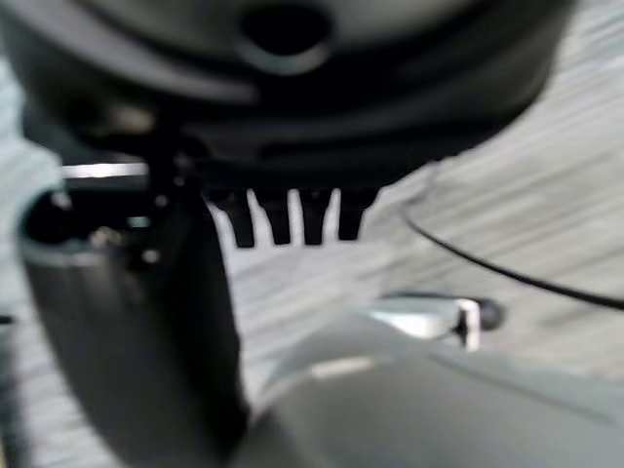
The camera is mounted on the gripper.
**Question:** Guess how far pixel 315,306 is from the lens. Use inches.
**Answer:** Approx. 25.6 inches

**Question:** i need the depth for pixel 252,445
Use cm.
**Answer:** Approx. 9.7 centimetres

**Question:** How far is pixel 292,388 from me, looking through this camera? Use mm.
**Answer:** Approx. 140 millimetres

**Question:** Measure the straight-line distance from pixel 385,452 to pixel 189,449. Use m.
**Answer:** Approx. 0.087 metres

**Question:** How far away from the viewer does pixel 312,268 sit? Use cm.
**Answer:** Approx. 66.1 centimetres

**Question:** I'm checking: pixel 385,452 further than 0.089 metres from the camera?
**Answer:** Yep

